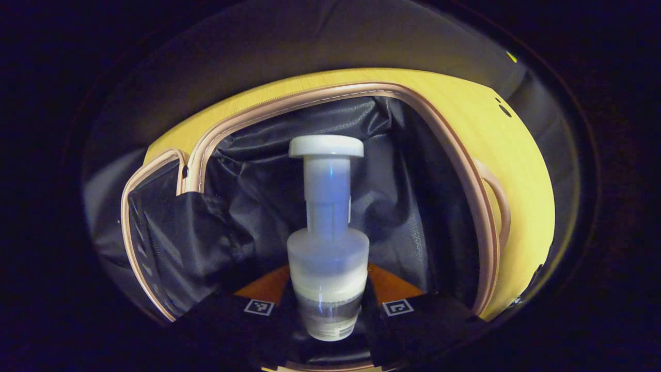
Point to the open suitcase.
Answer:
(467,170)

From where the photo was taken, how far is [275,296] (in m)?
0.07

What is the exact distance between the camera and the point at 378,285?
8.0 cm

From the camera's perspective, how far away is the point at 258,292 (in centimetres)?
6.9

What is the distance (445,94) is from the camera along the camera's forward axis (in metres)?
0.20

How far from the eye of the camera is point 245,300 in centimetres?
5.6

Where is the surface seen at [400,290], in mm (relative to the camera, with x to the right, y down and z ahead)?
(40, 65, 70)

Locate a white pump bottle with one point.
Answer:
(328, 248)

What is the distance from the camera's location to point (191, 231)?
0.10 metres

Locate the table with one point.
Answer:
(521, 165)

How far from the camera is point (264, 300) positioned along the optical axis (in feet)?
0.20

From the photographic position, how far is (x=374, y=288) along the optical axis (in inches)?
3.03
